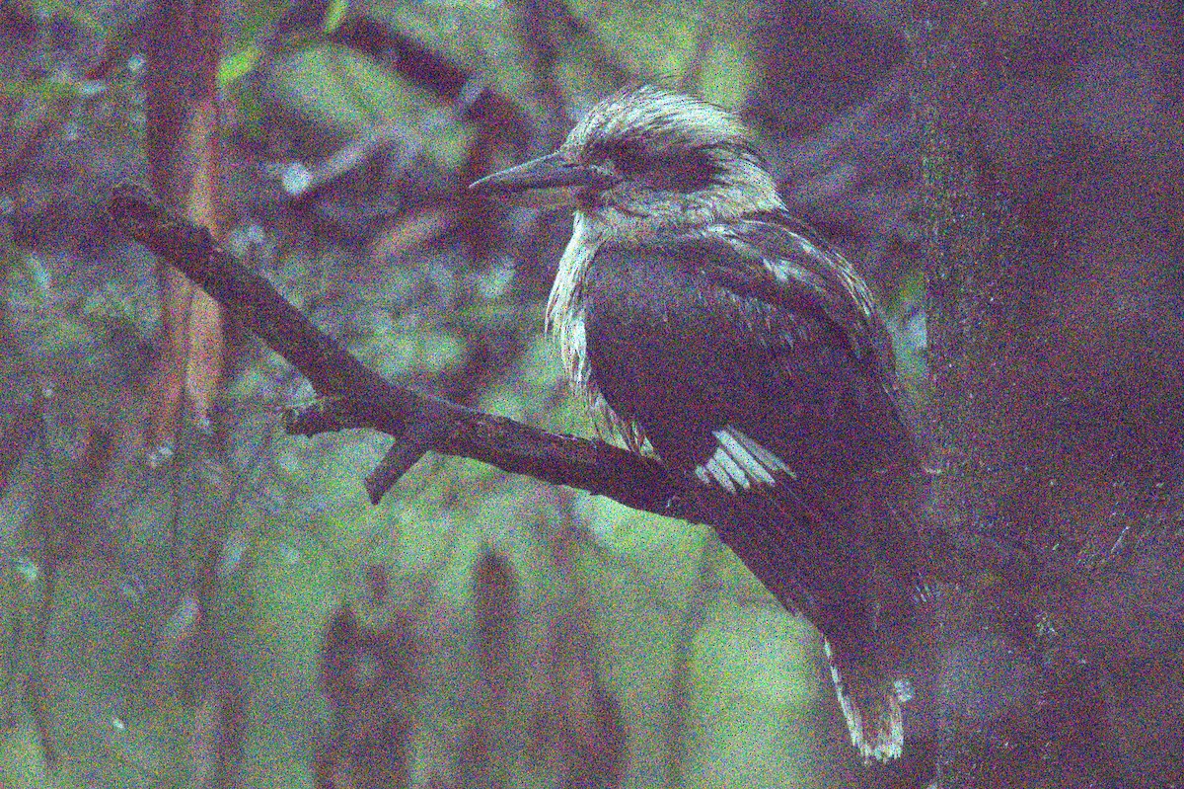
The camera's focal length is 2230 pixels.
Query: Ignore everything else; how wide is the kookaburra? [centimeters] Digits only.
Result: 16.1
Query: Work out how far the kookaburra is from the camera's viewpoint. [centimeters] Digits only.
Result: 125.5
